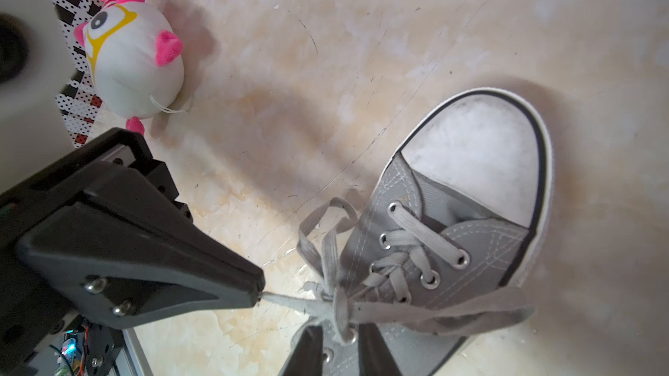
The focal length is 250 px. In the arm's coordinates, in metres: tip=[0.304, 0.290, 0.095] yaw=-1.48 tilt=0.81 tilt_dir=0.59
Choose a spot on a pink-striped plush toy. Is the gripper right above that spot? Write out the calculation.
Pink-striped plush toy: at (130, 41)
Where the gripper would land: (393, 310)
Gap right in the image ≈ -0.252 m
Gap up in the image ≈ 0.243 m
Image right, in the arm's axes = (cos(yaw), sin(yaw)) = (cos(-1.48), sin(-1.48)) = (0.091, -0.996)
Image up, in the arm's axes = (-sin(yaw), cos(yaw)) = (0.996, 0.091)
Move = gap right × image right + gap up × image up = -0.252 × (0.091, -0.996) + 0.243 × (0.996, 0.091) = (0.219, 0.273) m
Goal = tip + move = (0.304, 0.290) + (0.219, 0.273) = (0.523, 0.563) m
Distance to move = √(0.219² + 0.273²) = 0.350 m
Lined up (within 0.02 m)? 0.350 ≥ 0.02, so no
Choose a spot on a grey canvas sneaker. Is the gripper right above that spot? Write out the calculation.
Grey canvas sneaker: at (430, 269)
Where the gripper would land: (393, 310)
Gap right in the image ≈ 0.031 m
Gap up in the image ≈ 0.026 m
Image right, in the arm's axes = (cos(yaw), sin(yaw)) = (cos(-1.48), sin(-1.48)) = (0.091, -0.996)
Image up, in the arm's axes = (-sin(yaw), cos(yaw)) = (0.996, 0.091)
Move = gap right × image right + gap up × image up = 0.031 × (0.091, -0.996) + 0.026 × (0.996, 0.091) = (0.029, -0.029) m
Goal = tip + move = (0.304, 0.290) + (0.029, -0.029) = (0.333, 0.261) m
Distance to move = √(0.029² + (-0.029)²) = 0.041 m
Lined up (within 0.02 m)? 0.041 ≥ 0.02, so no
